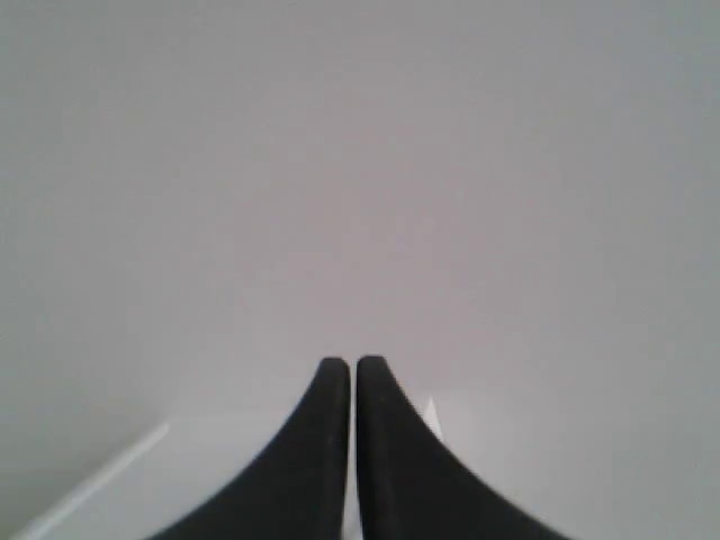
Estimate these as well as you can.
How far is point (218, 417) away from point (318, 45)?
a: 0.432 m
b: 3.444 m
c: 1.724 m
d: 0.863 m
a
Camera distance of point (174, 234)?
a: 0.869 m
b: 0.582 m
b
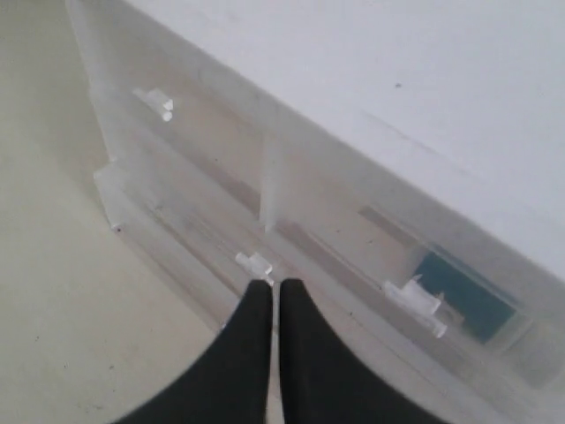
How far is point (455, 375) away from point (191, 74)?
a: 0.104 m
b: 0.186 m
b
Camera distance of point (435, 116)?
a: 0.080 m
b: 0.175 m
b
